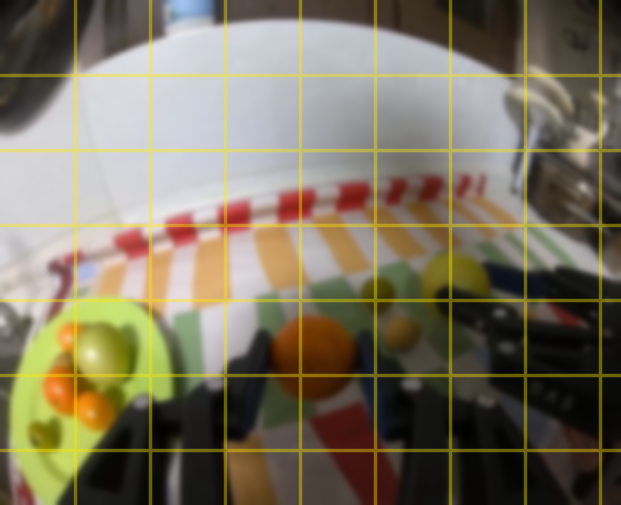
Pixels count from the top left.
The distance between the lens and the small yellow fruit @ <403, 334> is 163 millimetres.
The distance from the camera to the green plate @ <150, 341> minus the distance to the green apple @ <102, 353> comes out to 38 millimetres.
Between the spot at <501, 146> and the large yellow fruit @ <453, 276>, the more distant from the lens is the spot at <501, 146>.
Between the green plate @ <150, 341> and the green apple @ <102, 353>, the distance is 44 millimetres.
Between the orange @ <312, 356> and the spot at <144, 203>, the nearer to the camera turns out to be the orange @ <312, 356>.
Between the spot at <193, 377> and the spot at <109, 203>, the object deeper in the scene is the spot at <109, 203>.
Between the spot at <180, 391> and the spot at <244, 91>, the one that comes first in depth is the spot at <180, 391>.
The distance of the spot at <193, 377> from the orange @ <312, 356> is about 117 millimetres.
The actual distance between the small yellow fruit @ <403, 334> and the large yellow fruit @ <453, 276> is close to 53 millimetres.
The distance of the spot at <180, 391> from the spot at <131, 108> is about 276 millimetres.
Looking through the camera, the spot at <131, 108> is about 190 millimetres away.
